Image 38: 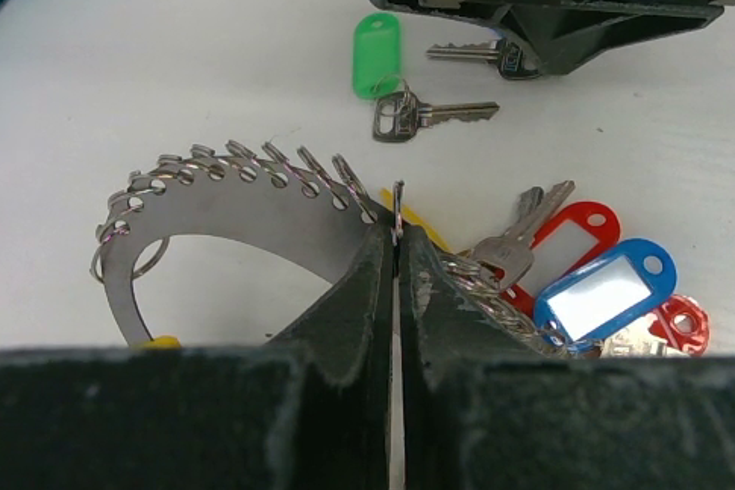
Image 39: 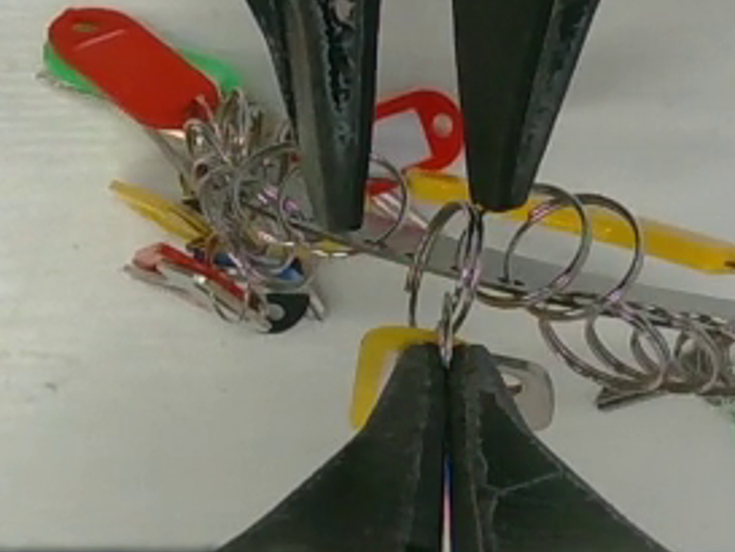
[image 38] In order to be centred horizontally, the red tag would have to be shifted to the left.
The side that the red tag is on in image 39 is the left.
